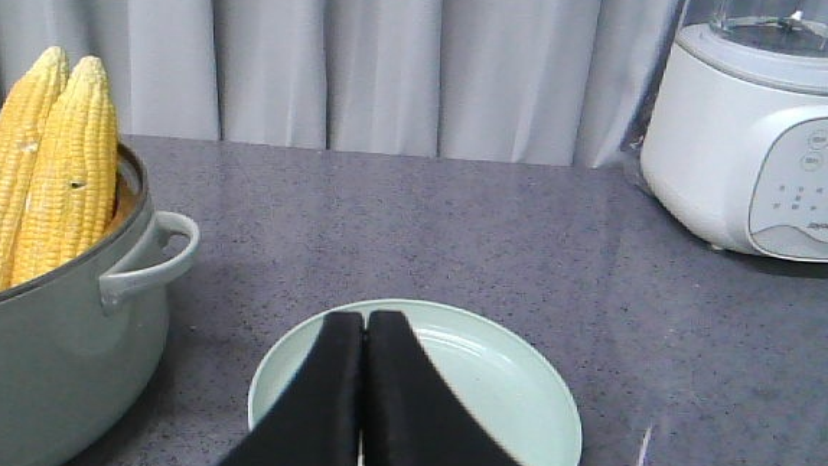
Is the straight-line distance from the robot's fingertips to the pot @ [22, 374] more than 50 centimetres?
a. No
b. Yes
a
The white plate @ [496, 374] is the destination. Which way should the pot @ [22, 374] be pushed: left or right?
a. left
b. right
b
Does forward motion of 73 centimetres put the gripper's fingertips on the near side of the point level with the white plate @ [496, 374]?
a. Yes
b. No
b
